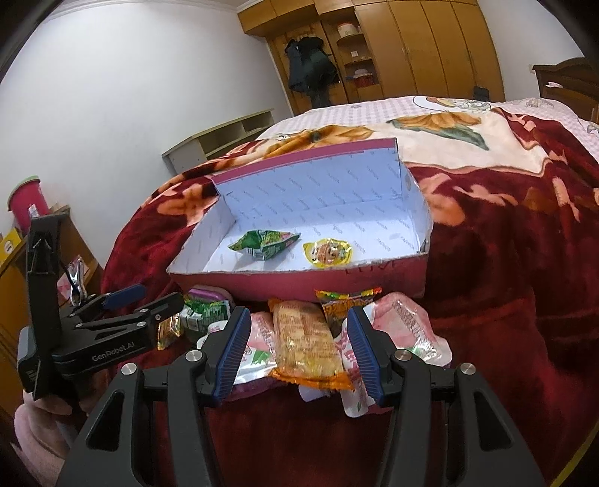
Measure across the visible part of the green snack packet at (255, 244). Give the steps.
True size: about 7.1 cm
Endpoints: (231, 244), (289, 246)
Size in pixels = sqrt((289 - 231)^2 + (246 - 244)^2) = 58 px
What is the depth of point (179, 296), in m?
0.186
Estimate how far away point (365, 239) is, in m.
0.247
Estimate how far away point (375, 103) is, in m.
0.842
